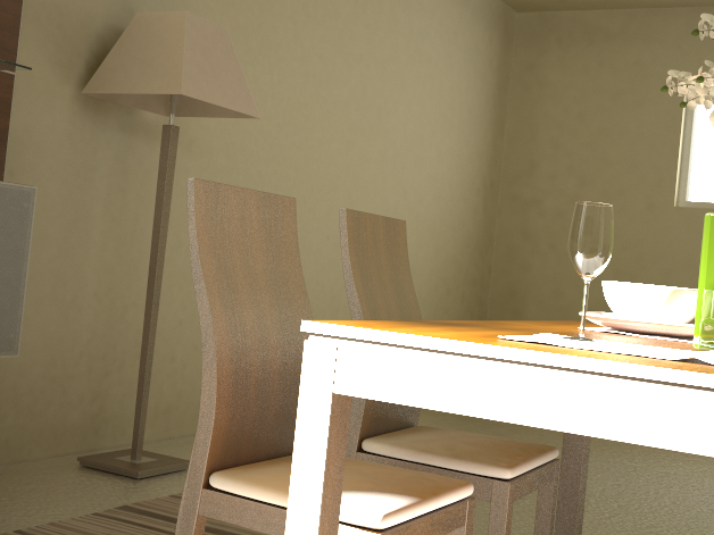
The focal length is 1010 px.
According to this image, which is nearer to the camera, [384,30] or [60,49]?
[60,49]

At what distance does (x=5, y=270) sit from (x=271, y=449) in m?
1.60

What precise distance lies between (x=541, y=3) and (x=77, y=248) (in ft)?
15.4

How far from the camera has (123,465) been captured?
12.8 feet

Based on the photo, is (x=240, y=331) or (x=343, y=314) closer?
(x=240, y=331)

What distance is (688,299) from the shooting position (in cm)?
211

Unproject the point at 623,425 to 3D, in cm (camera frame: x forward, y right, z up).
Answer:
(130, 35, -21)

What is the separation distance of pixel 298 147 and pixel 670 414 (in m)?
4.26

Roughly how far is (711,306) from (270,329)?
2.83ft

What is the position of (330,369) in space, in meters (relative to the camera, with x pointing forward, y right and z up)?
(1.52, -0.04, -0.15)

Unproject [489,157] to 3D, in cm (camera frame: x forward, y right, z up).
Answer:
(764, 101, 84)

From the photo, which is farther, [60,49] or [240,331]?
[60,49]

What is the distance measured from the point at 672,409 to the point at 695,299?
0.92 m

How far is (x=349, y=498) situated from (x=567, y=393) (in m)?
0.57

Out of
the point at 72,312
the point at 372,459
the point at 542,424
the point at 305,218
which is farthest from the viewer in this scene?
the point at 305,218

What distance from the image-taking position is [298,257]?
7.33 feet

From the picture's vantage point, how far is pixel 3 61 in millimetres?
3336

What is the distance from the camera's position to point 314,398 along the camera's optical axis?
1531 millimetres

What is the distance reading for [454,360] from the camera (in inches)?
56.0

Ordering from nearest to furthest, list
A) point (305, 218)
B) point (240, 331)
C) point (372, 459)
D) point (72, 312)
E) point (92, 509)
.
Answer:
point (240, 331) < point (372, 459) < point (92, 509) < point (72, 312) < point (305, 218)

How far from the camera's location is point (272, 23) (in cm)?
509

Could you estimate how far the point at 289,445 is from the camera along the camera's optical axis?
2.14 meters

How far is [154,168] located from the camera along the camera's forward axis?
4.44 meters
